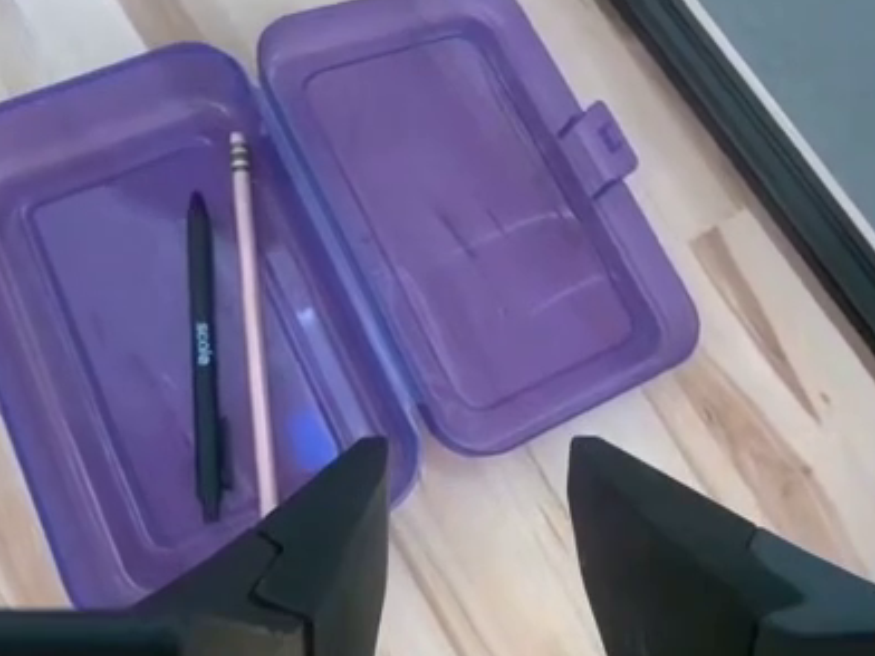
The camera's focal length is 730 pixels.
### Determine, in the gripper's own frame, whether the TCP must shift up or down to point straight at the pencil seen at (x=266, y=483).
down

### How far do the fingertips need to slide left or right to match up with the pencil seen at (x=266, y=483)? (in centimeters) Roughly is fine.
left: 7 cm

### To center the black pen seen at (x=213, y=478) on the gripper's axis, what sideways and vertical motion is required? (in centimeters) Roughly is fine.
left: 9 cm, down: 10 cm

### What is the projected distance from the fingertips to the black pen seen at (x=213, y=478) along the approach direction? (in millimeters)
160 mm

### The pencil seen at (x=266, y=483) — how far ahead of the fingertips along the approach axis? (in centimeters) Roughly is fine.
16 cm

